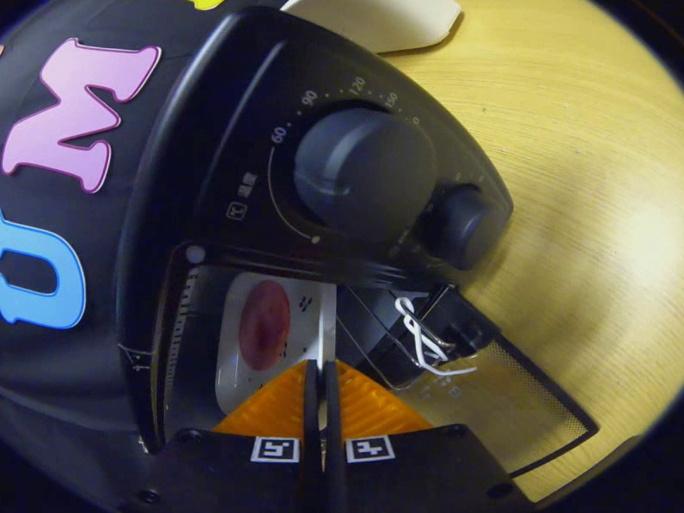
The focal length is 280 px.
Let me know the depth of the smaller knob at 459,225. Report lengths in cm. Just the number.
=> 10.4
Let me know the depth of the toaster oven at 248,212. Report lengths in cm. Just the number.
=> 7.1
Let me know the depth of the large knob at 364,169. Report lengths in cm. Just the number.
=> 6.8
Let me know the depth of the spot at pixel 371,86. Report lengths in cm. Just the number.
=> 6.7
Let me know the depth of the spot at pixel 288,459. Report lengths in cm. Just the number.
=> 5.8
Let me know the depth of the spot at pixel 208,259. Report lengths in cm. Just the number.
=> 7.1
